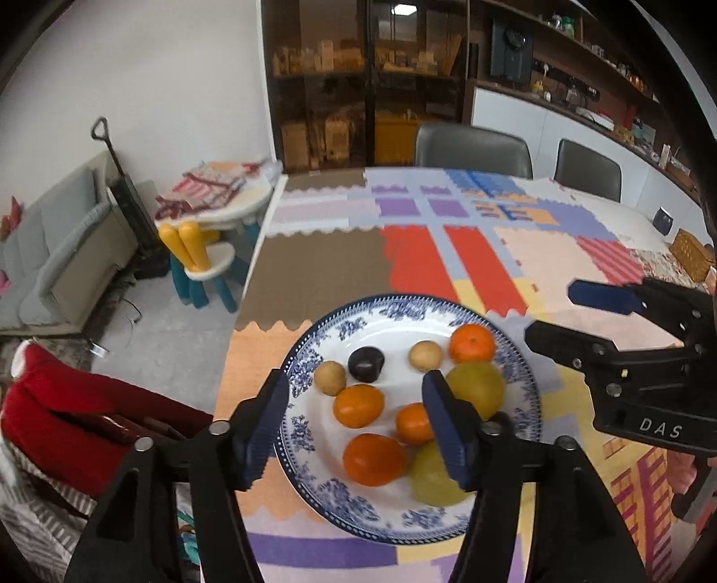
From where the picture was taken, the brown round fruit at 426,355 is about 20.9 centimeters away.
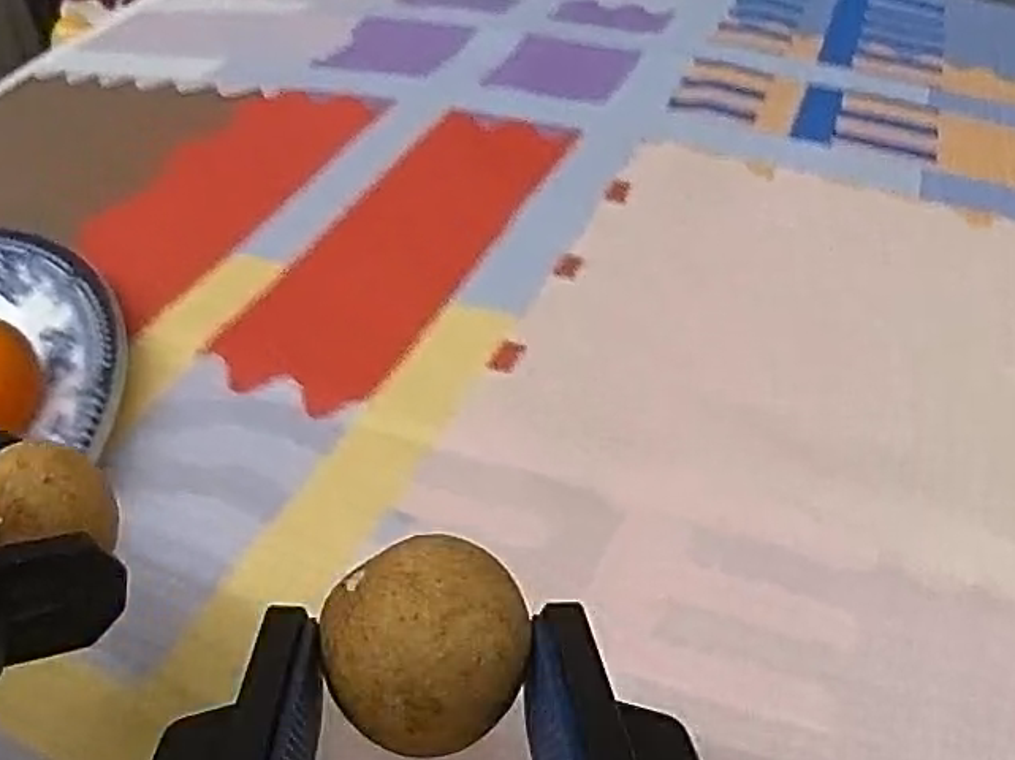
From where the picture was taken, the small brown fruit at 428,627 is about 10.5 centimeters away.
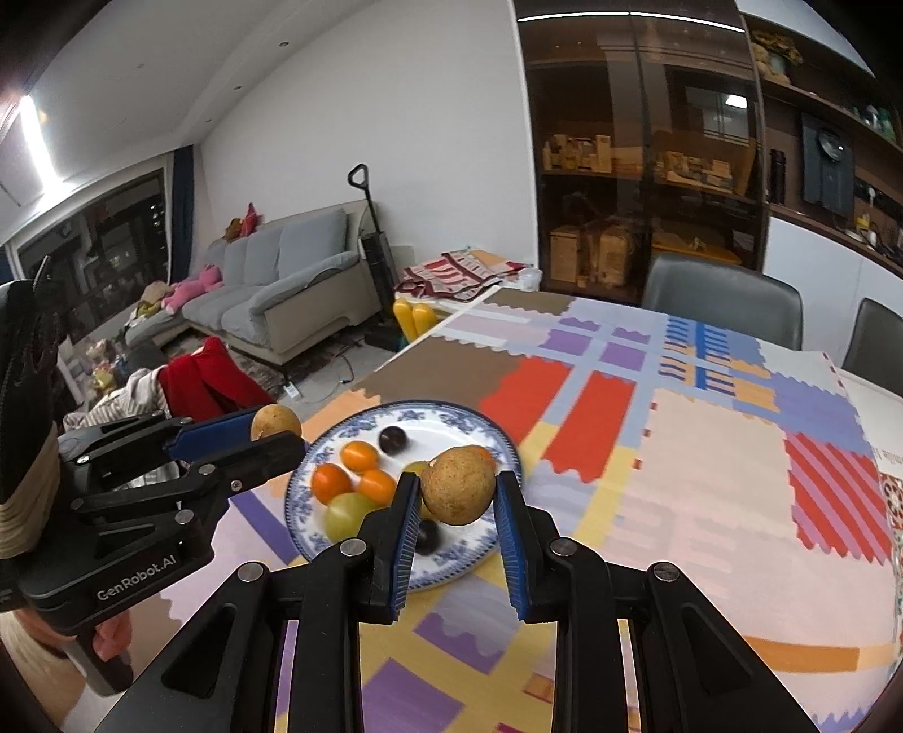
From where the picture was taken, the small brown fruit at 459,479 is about 10.4 centimeters away.
